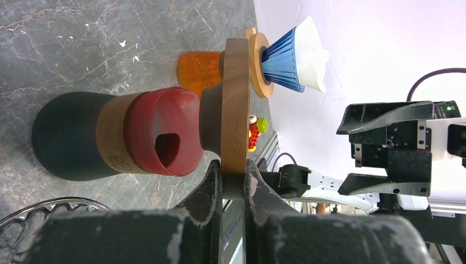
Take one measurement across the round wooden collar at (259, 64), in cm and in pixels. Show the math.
Actual size ≈ 9.3 cm
Endpoints: (256, 34), (264, 98)
Apparent size = √((264 - 256)² + (98 - 34)²) = 64 px
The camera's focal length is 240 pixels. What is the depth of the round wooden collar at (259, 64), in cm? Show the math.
Distance from the camera = focal length × actual size / apparent size = 240 × 9.3 / 64 = 34.9 cm
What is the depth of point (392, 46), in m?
0.721
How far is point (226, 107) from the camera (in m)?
0.107
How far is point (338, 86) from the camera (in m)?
0.816
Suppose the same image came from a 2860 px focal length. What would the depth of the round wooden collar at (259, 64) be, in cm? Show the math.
Distance from the camera = focal length × actual size / apparent size = 2860 × 9.3 / 64 = 415.6 cm
